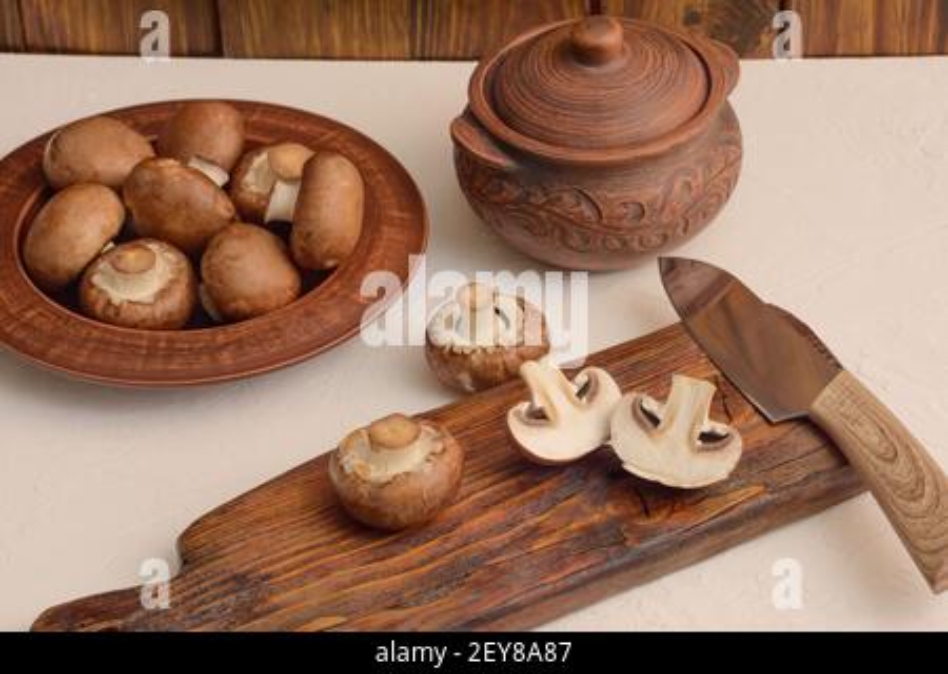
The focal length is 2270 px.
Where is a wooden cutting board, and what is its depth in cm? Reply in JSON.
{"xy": [489, 529], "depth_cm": 87.7}
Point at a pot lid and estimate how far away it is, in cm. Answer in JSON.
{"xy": [599, 83], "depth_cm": 96.4}
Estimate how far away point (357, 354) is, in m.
0.983
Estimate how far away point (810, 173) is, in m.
1.080
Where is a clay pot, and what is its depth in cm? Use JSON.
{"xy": [599, 140], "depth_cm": 95.6}
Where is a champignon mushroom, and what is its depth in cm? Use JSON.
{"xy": [397, 472], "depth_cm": 86.3}
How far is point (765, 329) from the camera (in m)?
0.943
